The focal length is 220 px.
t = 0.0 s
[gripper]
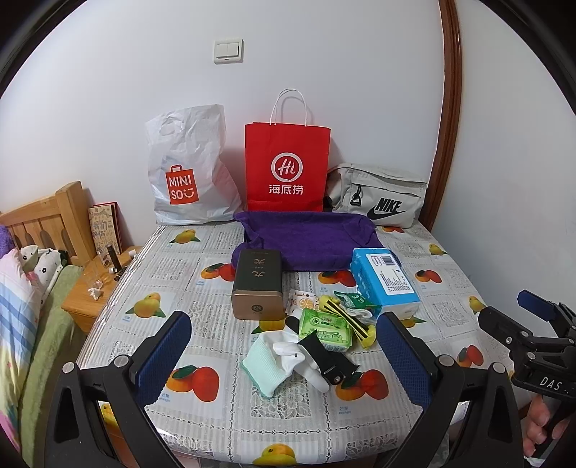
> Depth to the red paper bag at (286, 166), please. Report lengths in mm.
574 mm
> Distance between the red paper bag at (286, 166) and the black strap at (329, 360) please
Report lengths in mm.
488 mm
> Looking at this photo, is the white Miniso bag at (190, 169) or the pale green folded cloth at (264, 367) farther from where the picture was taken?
The white Miniso bag
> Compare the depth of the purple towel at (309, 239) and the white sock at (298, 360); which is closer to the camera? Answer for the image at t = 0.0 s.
The white sock
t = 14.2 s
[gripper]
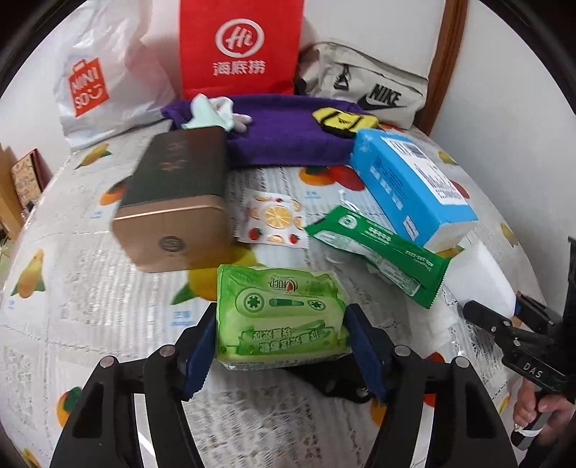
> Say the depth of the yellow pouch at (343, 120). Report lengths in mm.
324 mm
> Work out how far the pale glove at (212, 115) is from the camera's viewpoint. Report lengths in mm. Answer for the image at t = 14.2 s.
242 mm
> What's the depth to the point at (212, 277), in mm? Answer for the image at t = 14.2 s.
159 mm
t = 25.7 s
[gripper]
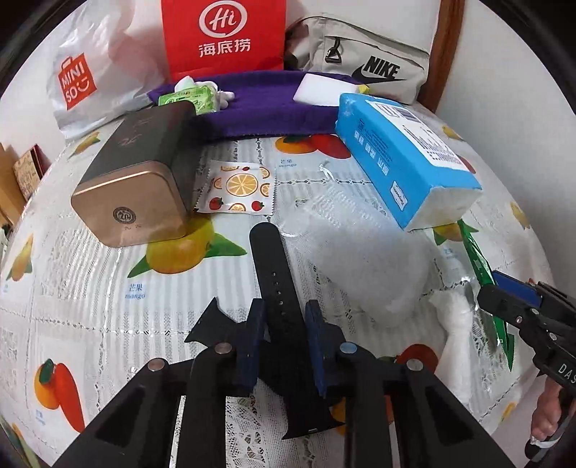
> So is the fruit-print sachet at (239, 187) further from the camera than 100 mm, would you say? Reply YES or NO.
YES
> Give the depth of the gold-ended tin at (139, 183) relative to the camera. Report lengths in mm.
103 mm
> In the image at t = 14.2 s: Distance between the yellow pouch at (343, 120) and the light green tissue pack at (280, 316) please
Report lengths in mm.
355 mm
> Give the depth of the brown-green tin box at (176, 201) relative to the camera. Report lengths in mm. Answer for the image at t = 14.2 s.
117 mm
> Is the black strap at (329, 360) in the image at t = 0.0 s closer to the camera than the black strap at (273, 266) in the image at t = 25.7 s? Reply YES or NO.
NO
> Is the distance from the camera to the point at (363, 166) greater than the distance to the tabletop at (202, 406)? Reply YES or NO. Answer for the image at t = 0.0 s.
YES
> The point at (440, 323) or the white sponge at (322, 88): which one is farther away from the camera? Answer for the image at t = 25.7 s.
The white sponge at (322, 88)
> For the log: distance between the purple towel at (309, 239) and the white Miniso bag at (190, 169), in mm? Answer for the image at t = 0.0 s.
349 mm
